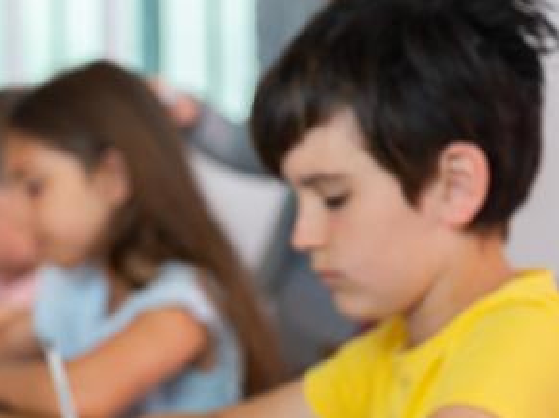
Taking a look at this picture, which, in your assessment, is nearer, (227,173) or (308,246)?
(308,246)

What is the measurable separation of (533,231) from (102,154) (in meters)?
2.21

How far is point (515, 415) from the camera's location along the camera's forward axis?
1.71 metres

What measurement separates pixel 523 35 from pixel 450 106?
0.10 m

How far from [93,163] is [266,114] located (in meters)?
0.77

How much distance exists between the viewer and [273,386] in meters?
2.63

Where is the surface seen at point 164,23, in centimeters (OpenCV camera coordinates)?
(-25, -41, 475)

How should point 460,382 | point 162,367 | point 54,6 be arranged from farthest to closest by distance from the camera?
point 54,6, point 162,367, point 460,382

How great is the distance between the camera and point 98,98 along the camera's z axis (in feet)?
9.27

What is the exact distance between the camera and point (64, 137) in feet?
9.15

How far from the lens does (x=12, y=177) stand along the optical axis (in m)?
3.10

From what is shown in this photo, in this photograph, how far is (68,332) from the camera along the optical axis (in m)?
2.90

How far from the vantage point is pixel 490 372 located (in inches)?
68.1

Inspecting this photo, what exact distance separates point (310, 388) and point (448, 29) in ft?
1.28

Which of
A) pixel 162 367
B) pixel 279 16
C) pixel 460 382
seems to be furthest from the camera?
pixel 279 16

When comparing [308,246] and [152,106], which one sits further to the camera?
[152,106]

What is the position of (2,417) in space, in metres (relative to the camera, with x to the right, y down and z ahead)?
(-0.31, 0.24, 2.43)

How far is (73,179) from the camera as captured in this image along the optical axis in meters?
2.79

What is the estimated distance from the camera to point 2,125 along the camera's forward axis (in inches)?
135

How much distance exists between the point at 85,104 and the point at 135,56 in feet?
6.33

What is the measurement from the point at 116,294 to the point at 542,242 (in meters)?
2.26

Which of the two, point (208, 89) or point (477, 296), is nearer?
point (477, 296)

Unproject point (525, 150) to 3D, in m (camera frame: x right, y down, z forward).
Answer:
(0.23, -0.05, 1.98)
